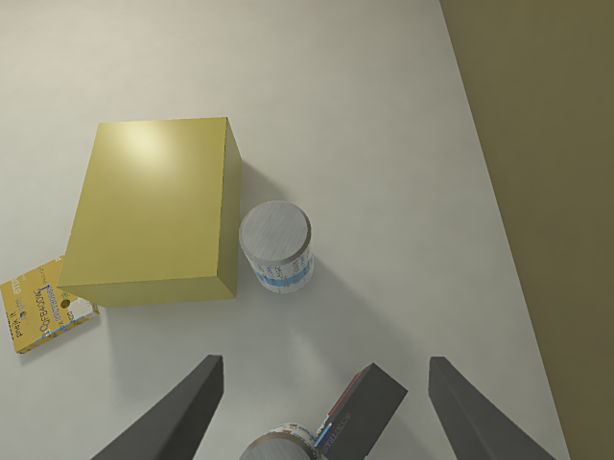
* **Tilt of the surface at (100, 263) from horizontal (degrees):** 0 degrees
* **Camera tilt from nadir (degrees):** 25 degrees
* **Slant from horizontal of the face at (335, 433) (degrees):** 0 degrees
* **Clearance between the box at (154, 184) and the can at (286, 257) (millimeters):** 24 mm
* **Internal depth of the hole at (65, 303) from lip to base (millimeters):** 7 mm
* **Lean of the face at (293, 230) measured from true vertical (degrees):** 90 degrees
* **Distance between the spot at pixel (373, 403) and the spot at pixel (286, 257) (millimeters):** 154 mm
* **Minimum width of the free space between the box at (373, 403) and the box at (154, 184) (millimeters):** 168 mm
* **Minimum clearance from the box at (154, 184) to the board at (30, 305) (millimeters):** 8 mm
